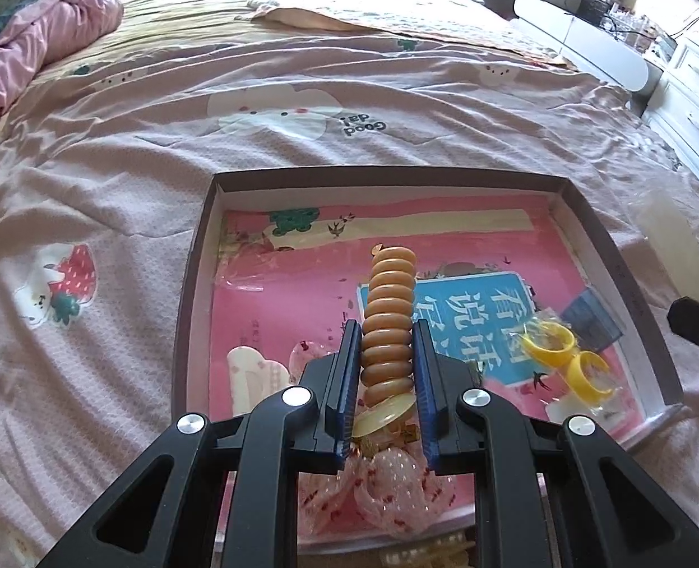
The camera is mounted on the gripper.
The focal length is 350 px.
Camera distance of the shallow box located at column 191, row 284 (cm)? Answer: ~17.9 centimeters.
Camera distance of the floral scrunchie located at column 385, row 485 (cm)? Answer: ~12.8 centimeters.
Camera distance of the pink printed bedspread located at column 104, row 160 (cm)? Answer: ~26.8 centimeters.
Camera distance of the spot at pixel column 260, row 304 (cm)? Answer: ~20.9 centimeters.
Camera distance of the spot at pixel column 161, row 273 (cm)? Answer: ~21.1 centimeters.
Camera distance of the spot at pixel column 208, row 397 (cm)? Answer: ~17.3 centimeters.
